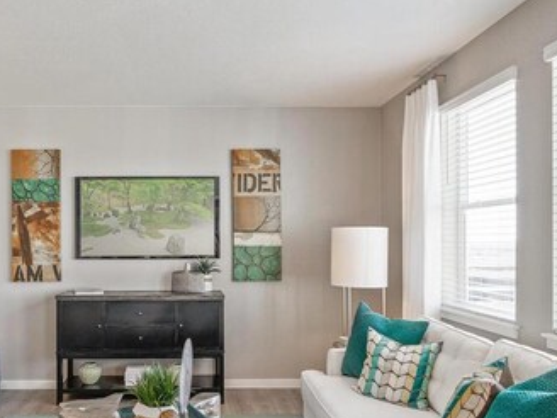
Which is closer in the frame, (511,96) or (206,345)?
(511,96)

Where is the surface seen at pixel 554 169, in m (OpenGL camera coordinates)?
(1.30, 0.17, -2.84)

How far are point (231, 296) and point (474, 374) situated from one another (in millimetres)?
2731

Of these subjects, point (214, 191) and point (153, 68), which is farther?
point (214, 191)

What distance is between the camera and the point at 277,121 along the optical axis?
4980mm

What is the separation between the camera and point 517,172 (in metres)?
3.16

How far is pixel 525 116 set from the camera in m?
3.09

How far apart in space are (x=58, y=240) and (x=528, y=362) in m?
3.74

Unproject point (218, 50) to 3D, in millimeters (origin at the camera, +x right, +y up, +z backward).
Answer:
(-405, 996, -3489)

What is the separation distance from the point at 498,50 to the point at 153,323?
306cm

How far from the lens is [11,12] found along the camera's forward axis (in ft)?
9.11

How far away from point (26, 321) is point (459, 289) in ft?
11.7

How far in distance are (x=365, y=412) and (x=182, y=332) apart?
79.2 inches

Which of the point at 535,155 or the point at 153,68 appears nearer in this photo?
the point at 535,155

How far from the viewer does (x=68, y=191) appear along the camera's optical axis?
461 centimetres

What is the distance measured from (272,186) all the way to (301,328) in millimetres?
1327

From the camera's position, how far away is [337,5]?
9.70 feet

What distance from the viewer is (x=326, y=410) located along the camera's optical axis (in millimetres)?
2804

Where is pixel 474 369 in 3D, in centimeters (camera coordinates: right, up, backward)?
(93, -78, -266)

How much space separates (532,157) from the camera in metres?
3.02

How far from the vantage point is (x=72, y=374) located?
14.1ft

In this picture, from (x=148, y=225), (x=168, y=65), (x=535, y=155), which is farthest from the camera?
(x=148, y=225)

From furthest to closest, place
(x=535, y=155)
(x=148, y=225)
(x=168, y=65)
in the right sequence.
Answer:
1. (x=148, y=225)
2. (x=168, y=65)
3. (x=535, y=155)
